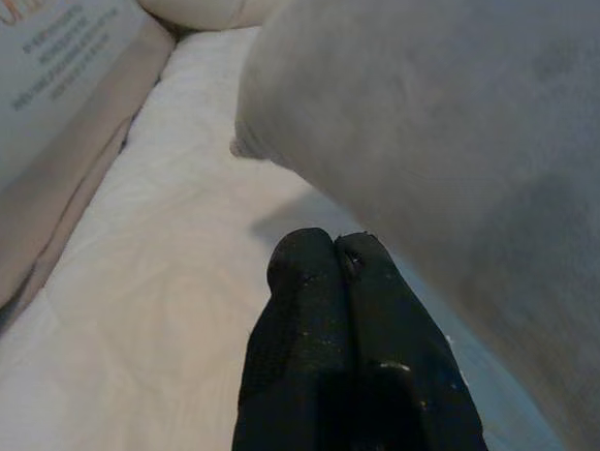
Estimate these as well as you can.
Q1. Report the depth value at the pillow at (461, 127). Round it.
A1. about 16 centimetres

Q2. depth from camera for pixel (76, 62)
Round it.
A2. about 65 centimetres

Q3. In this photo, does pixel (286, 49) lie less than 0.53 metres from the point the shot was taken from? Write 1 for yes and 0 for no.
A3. 1

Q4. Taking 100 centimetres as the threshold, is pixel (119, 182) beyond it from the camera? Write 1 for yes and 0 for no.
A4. 0

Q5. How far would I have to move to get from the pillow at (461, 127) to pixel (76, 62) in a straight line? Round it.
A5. about 66 centimetres

